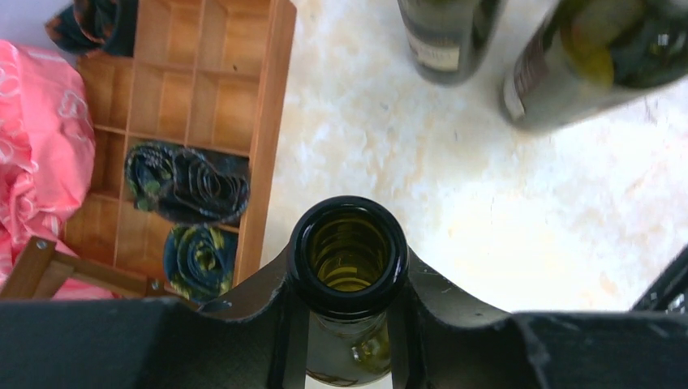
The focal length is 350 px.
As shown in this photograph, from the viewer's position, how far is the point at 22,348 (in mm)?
32

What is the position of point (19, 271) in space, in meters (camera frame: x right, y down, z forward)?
(-0.267, 0.062, 0.280)

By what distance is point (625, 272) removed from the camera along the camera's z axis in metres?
0.332

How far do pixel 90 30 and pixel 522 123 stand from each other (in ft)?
1.593

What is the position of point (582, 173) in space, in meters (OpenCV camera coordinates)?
(0.226, -0.021, 0.336)

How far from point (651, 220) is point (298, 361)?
0.373 meters

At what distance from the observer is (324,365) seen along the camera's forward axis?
145 millimetres

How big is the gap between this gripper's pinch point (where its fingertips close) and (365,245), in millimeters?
49

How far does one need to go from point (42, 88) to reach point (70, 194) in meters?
0.121

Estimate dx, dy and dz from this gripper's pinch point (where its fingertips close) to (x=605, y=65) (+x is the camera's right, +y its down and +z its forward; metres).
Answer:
(0.121, -0.081, 0.015)

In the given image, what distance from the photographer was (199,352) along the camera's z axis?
0.043m

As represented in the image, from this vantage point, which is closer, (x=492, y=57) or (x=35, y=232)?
(x=492, y=57)

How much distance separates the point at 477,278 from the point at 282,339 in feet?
1.081

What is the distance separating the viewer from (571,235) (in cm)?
34.2

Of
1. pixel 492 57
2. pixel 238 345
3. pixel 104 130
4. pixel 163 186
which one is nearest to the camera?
pixel 238 345

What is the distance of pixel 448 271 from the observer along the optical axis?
0.374 metres

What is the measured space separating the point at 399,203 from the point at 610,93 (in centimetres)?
22.9

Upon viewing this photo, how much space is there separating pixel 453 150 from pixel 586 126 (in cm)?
12.5

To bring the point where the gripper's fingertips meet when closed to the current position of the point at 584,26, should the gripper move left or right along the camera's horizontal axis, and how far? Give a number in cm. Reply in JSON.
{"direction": "right", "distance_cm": 10.9}

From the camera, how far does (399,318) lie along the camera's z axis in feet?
0.361

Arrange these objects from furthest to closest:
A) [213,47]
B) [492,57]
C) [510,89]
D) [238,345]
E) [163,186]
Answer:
[213,47], [163,186], [492,57], [510,89], [238,345]

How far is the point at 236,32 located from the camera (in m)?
0.414

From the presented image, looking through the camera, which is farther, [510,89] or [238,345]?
[510,89]

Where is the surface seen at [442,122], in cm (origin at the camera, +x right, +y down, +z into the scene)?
(9.7, -7.5, 36.6)

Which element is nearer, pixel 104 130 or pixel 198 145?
pixel 198 145

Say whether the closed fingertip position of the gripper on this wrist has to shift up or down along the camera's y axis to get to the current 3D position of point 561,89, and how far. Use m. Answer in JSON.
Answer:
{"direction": "up", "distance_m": 0.080}

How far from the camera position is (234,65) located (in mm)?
417
